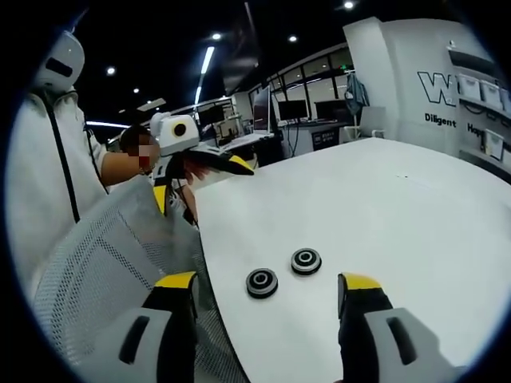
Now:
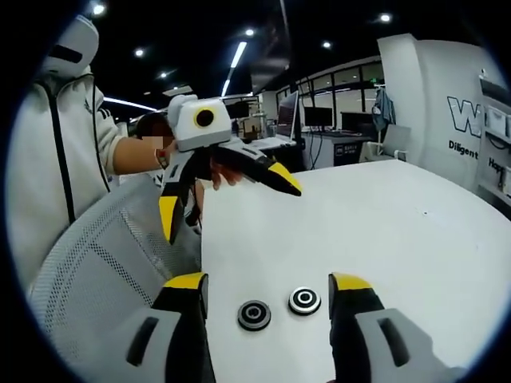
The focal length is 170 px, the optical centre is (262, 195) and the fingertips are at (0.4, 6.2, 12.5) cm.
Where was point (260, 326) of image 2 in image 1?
[268, 291]
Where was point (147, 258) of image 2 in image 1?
[149, 250]
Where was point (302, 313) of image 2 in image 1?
[305, 271]
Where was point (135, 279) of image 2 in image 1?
[139, 271]
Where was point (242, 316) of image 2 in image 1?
[250, 284]
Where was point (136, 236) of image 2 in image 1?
[138, 231]
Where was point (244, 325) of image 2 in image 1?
[253, 293]
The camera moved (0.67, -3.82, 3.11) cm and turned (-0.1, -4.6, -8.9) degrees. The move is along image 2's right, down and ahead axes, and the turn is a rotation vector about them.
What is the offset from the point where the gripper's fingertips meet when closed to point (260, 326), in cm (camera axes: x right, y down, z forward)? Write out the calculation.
Match in image 1: (268, 291)
Lens distortion: too large to triangulate
Depth ≈ 16.2 cm
Right of the camera ≈ -0.2 cm
Down from the camera ≈ 16.0 cm
From the fingertips = (right, down, depth) − fingertips = (-0.2, 16.0, 16.2) − (0.4, 6.2, 12.5) = (-0.6, 9.8, 3.7) cm
Between the fingers? no
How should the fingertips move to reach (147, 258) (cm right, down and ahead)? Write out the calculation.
Match in image 1: (149, 250)
Lens distortion: too large to triangulate
Depth ≈ 19.8 cm
Right of the camera ≈ -17.2 cm
Down from the camera ≈ 9.3 cm
From the fingertips = (right, down, depth) − fingertips = (-17.2, 9.3, 19.8) − (0.4, 6.2, 12.5) = (-17.6, 3.1, 7.3) cm
Between the fingers? no
